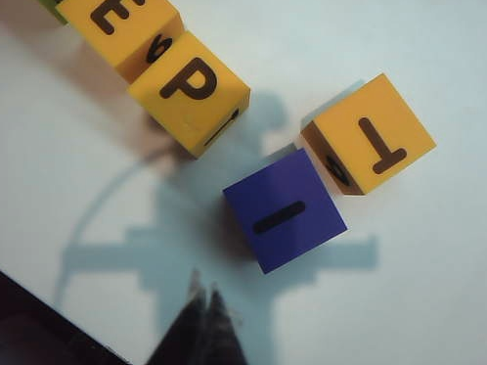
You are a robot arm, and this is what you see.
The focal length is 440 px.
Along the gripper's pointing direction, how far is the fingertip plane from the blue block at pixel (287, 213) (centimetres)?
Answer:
11.9
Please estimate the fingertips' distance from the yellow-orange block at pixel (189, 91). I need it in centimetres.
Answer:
16.6
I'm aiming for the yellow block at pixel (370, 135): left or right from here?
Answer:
right
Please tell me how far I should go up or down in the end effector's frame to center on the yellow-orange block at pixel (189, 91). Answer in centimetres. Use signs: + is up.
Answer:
-3.1
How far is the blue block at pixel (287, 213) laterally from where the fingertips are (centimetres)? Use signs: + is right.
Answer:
+2.7
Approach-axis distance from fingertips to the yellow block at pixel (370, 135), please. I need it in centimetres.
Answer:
14.9
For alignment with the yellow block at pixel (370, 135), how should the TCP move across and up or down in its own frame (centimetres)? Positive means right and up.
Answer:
+7.4, -5.1
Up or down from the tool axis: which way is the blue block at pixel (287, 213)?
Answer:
down
